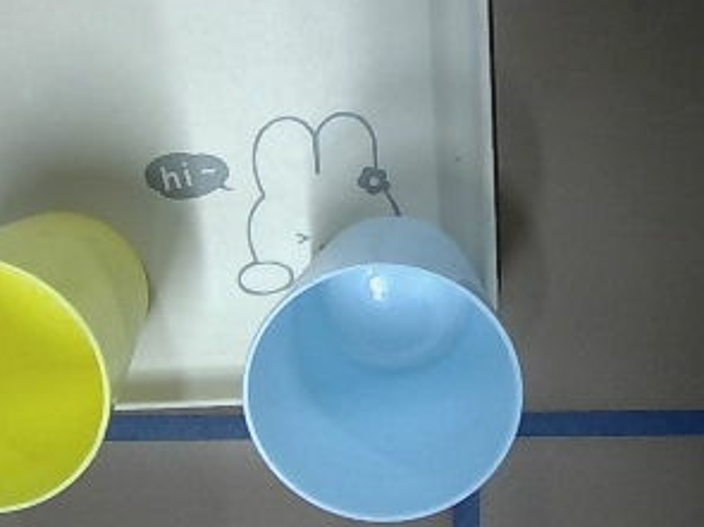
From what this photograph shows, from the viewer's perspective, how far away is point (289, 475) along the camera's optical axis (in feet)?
1.053

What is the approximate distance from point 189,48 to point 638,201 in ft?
0.523

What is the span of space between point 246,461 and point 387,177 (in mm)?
119

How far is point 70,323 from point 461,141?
0.474 feet

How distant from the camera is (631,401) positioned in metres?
0.396

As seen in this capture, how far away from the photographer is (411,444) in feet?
1.134

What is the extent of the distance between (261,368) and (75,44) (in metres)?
0.130

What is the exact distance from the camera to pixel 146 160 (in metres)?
0.379

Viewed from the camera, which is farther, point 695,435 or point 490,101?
point 695,435

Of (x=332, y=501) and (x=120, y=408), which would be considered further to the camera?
(x=120, y=408)

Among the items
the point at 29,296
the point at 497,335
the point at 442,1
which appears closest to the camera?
the point at 497,335

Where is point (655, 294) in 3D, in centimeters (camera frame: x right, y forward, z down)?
(10.6, 38.2, 1.1)

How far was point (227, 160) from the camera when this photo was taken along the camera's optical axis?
0.377 m

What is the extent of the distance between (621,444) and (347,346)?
0.348ft

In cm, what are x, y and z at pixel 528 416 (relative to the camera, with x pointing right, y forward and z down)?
(6.4, 40.1, 5.5)

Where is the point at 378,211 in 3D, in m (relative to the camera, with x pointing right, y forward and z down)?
(0.009, 0.380, -0.018)

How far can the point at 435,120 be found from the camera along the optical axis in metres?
0.366

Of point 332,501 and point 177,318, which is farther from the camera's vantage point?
point 177,318

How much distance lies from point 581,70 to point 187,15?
0.430ft

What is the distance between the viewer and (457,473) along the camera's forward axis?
1.060ft

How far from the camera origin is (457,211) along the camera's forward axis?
376 mm

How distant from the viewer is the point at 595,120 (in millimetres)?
364

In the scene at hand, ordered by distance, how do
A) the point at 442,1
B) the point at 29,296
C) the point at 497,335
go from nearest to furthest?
the point at 497,335 < the point at 442,1 < the point at 29,296
